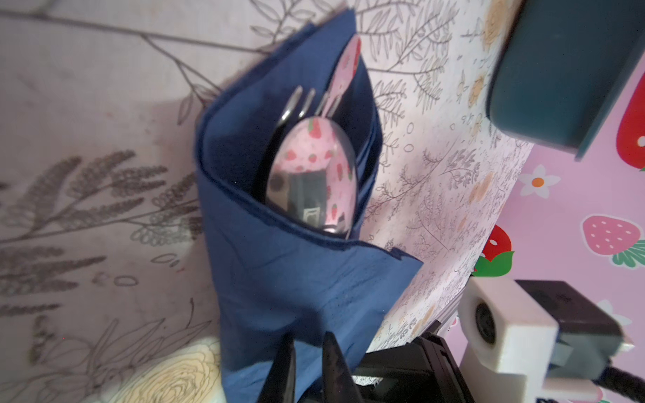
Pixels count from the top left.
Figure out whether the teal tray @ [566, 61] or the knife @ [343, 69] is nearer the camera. the knife
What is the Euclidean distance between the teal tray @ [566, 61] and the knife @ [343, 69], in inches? 6.5 inches
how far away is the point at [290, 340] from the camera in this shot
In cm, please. 8.5 centimetres
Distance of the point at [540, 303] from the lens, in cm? 10.9 centimetres
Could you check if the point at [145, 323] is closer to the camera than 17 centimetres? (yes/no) yes
